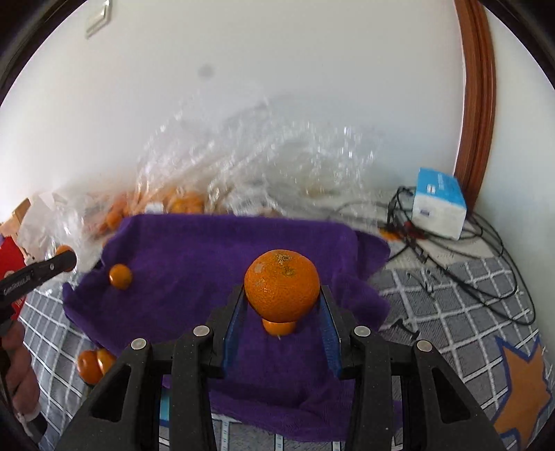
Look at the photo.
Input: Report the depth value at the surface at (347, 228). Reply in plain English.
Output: It's roughly 23.5 cm from the lens.
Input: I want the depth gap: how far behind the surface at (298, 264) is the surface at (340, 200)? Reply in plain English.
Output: Approximately 21.2 cm.
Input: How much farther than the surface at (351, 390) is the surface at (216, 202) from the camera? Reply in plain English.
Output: Around 19.5 cm, I think.
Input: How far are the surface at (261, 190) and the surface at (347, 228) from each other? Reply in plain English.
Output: 13.0 cm
